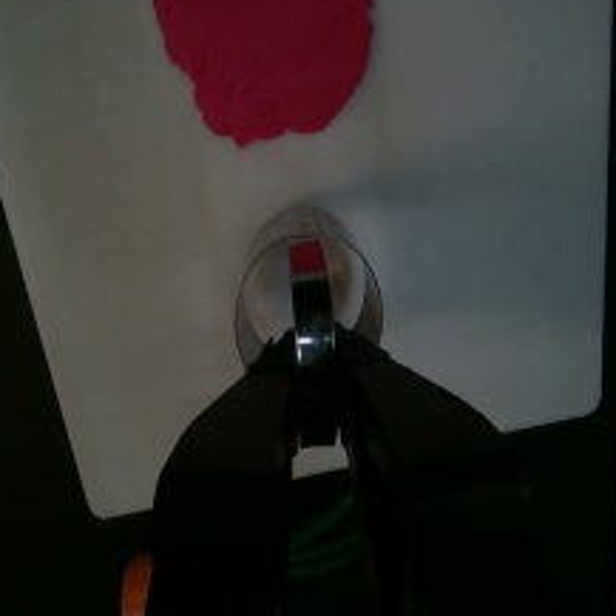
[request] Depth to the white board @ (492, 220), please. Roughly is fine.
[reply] 20 centimeters
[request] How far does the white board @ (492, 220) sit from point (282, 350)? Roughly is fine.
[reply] 13 centimeters
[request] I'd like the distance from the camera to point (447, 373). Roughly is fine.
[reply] 22 centimeters
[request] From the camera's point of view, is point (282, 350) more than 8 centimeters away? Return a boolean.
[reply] true
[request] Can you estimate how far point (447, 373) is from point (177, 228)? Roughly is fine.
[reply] 14 centimeters
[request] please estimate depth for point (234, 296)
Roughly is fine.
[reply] 20 centimeters
